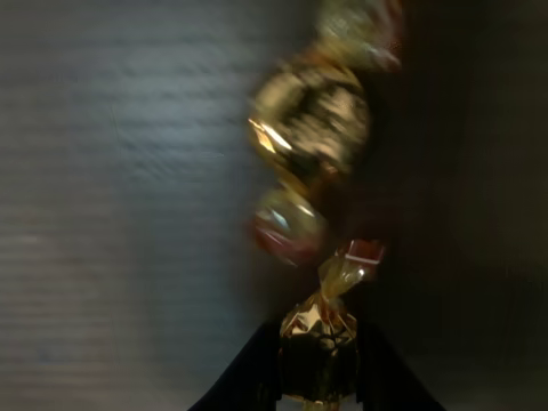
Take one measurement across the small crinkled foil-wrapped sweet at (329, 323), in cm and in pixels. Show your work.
Real span ≈ 1.6 cm
Opposite edges: (287, 315), (356, 329)
Apparent span = sqrt((356 - 287)^2 + (329 - 315)^2) = 70 px
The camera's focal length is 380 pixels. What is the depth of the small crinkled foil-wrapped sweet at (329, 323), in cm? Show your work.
Distance = focal length * real span / apparent span = 380 * 1.6 / 70 = 8.7 cm
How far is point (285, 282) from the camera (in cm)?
9.3
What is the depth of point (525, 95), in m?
0.080
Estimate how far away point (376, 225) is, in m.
0.088
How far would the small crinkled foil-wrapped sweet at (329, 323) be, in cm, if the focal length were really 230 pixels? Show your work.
Distance = focal length * real span / apparent span = 230 * 1.6 / 70 = 5.3 cm
